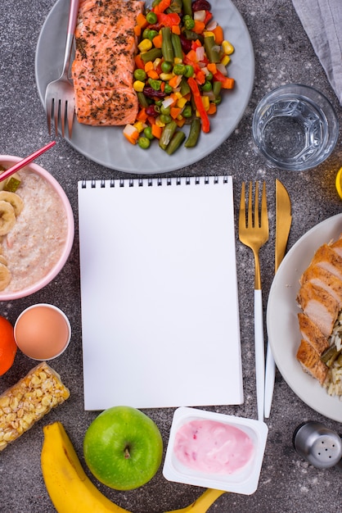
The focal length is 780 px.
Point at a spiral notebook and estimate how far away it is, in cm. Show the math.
Pixel: (159, 292)
Opposite edges: (153, 178), (164, 406)
Size in the image = √((164 − 153)² + (406 − 178)²) = 228 px
Actual size ≈ 21.0 cm
Distance = focal length × actual size ÷ size in the image = 780 × 21.0 ÷ 228 = 71.8 cm
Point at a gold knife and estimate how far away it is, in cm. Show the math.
Pixel: (279, 256)
Opposite edges: (266, 417), (282, 184)
Size in the image = √((282 − 266)² + (417 − 184)²) = 234 px
Actual size ≈ 21.5 cm
Distance = focal length × actual size ÷ size in the image = 780 × 21.5 ÷ 234 = 71.7 cm
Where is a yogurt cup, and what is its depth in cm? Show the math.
Pixel: (220, 477)
Opposite edges: (167, 447), (263, 458)
Size in the image = √((263 − 167)² + (458 − 447)²) = 97 px
Actual size ≈ 8.4 cm
Distance = focal length × actual size ÷ size in the image = 780 × 8.4 ÷ 97 = 67.5 cm
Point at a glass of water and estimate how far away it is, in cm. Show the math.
Pixel: (294, 127)
Opposite edges: (288, 83), (301, 170)
Size in the image = √((301 − 288)² + (170 − 83)²) = 88 px
Actual size ≈ 8.1 cm
Distance = focal length × actual size ÷ size in the image = 780 × 8.1 ÷ 88 = 71.8 cm
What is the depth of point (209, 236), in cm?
71.8
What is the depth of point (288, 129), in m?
0.72
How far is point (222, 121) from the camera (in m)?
0.69
